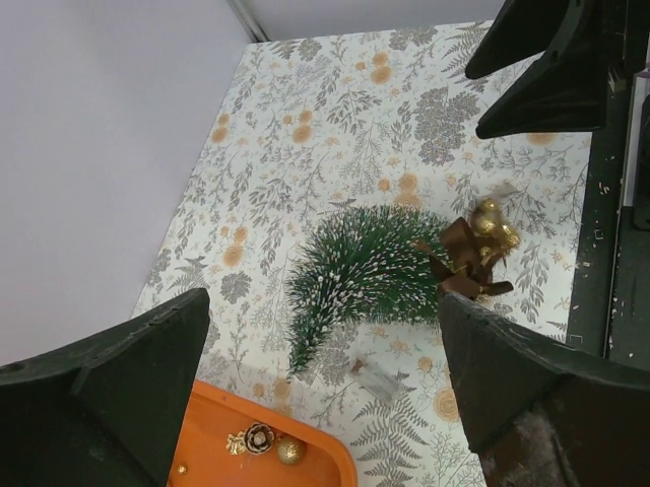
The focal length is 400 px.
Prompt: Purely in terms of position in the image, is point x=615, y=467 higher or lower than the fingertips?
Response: Lower.

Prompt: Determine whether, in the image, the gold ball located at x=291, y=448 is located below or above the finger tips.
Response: Below.

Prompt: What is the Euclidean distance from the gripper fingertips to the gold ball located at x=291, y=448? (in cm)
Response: 43 centimeters.

